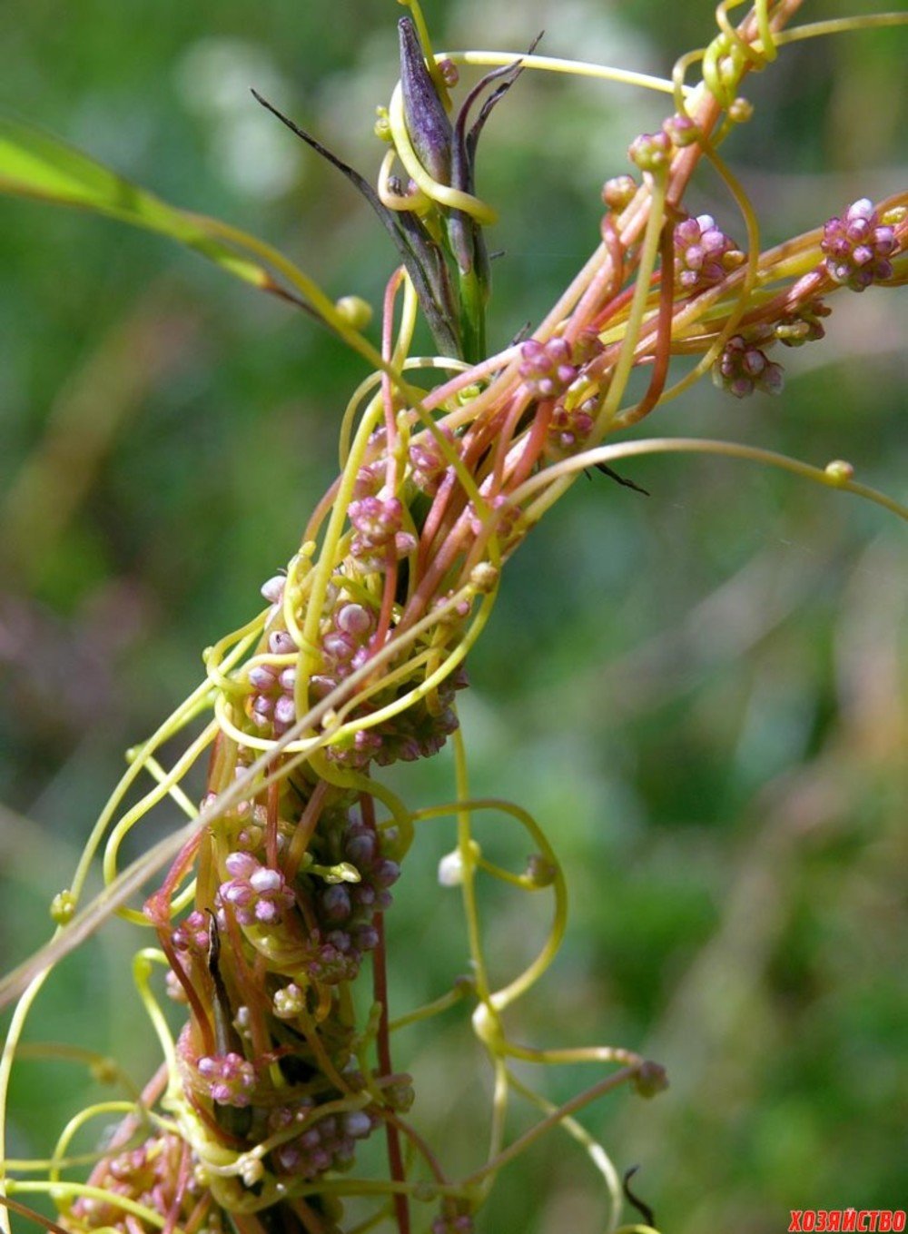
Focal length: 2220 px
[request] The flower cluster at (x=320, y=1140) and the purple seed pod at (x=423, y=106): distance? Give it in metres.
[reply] ~0.076 m.
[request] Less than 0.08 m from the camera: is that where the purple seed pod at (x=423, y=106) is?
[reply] No.
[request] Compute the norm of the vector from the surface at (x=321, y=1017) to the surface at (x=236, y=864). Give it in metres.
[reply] ~0.014 m.
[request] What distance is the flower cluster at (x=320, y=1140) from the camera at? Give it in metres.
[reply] ~0.167 m.
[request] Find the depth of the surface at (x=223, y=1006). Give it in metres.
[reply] ~0.163 m.
